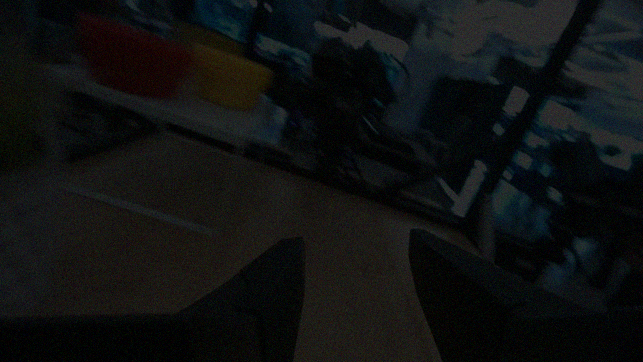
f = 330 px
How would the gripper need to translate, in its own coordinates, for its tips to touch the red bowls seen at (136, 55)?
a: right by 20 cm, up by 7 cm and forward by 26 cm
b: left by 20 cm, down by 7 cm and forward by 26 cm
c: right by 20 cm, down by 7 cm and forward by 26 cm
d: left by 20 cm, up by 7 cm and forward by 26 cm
d
